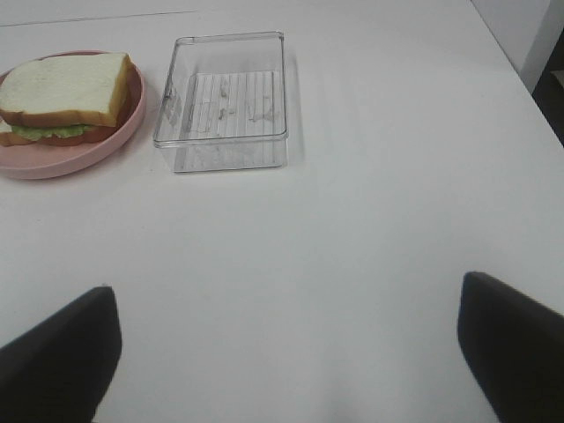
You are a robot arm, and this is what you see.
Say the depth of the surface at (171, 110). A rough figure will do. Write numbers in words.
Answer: Forty-eight centimetres
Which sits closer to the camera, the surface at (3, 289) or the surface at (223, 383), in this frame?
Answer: The surface at (223, 383)
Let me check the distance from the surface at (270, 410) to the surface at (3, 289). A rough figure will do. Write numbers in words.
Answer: Twenty-five centimetres
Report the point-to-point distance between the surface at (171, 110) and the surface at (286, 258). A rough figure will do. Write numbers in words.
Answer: Twenty-two centimetres
